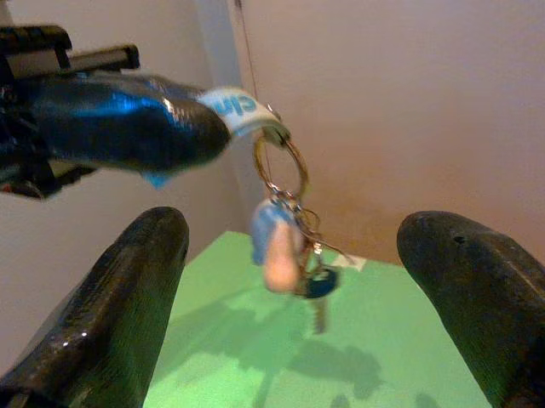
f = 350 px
* **closer: the surface at (68, 110) or the surface at (192, 348):** The surface at (68, 110)
* **depth of the surface at (62, 133):** 10.7 centimeters
* **estimated 3D distance, the surface at (423, 262) to the surface at (62, 133):** 11.3 centimeters
* **farther target (the surface at (255, 83), the surface at (336, 355)):** The surface at (255, 83)
* **far object the surface at (249, 299) vs the surface at (423, 262):** The surface at (249, 299)
* **Distance (the surface at (68, 110), the surface at (255, 83)):** 85.1 centimeters
